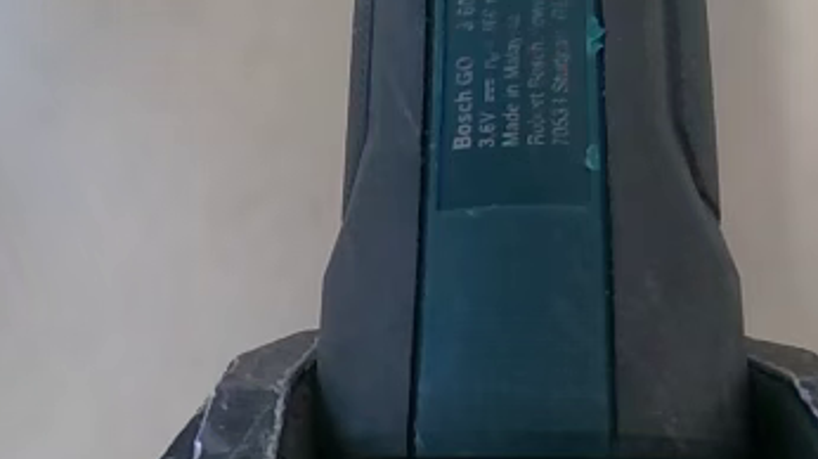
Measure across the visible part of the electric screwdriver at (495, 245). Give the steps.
Actual size: about 3.3 cm
Edges: (335, 247), (723, 244)
Size in pixels = sqrt((723 - 335)^2 + (247 - 244)^2) = 388 px
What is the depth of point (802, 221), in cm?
11.9
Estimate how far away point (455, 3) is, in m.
0.082
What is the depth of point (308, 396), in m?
0.082
